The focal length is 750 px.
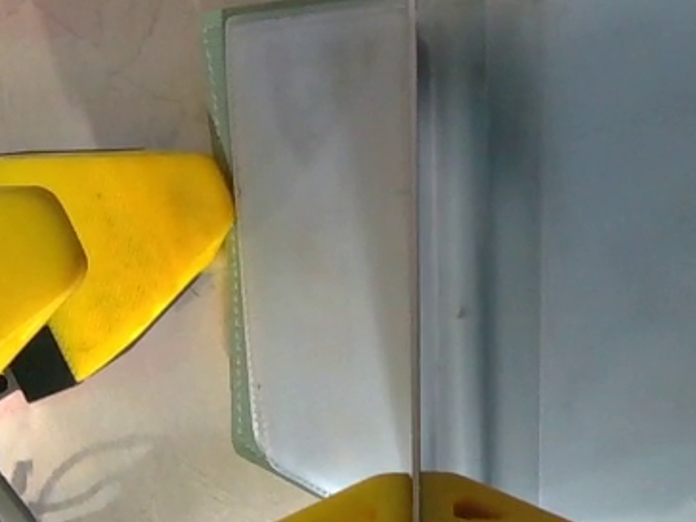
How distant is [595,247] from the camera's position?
9.6cm

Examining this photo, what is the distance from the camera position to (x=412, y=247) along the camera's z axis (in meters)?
0.120

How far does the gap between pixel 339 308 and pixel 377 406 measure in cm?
1.9

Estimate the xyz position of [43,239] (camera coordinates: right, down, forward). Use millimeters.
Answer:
(-43, -3, 109)

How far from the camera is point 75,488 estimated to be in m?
0.310

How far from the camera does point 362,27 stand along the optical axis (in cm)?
12.1

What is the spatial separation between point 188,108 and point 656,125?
13.1cm

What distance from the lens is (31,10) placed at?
0.864ft

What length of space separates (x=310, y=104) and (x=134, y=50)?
9.5 cm

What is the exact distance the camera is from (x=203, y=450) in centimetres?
21.5

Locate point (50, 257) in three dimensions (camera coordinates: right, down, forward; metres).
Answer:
(-0.042, -0.001, 0.110)

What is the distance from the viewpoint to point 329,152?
132mm

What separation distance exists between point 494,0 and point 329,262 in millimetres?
55

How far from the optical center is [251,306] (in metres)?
0.162

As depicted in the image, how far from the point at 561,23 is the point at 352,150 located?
43mm

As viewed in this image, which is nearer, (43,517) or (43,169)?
(43,169)

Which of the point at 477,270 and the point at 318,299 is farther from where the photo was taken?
the point at 318,299

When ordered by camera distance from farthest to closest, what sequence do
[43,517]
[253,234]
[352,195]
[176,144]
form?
[43,517], [176,144], [253,234], [352,195]

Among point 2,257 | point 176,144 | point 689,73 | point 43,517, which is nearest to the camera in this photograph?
point 689,73

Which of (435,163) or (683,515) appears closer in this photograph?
(683,515)

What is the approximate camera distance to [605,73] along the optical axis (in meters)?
0.091

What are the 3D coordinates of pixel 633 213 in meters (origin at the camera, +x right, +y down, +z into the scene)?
(0.036, -0.006, 0.091)

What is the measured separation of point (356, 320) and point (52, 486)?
254 mm
